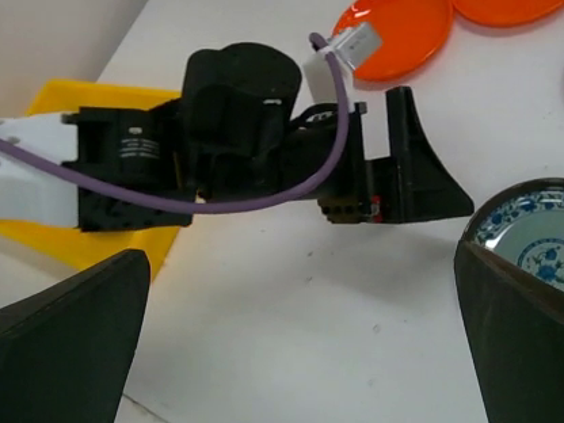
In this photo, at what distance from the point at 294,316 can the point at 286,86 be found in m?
0.270

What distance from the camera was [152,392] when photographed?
57.3 centimetres

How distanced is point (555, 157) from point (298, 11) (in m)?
0.413

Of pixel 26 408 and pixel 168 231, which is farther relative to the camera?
pixel 168 231

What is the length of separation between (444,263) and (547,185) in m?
0.113

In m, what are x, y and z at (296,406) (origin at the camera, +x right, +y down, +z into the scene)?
(0.013, 0.175, 0.490)

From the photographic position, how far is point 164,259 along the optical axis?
2.107ft

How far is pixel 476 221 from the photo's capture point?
0.464 m

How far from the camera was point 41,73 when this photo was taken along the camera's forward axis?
869mm

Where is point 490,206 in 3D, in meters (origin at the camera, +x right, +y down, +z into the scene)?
(0.185, -0.004, 0.464)

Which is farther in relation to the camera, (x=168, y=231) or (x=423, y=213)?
(x=168, y=231)

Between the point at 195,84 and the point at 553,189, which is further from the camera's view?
the point at 553,189

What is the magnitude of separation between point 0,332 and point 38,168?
25.5 centimetres

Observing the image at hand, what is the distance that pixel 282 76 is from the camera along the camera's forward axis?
329mm

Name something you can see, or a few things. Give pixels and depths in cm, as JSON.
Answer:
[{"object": "plate", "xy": [561, 246], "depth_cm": 42.9}]

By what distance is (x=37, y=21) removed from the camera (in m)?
0.848

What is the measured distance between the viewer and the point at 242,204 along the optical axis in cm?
37.6

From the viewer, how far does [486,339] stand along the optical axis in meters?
0.120
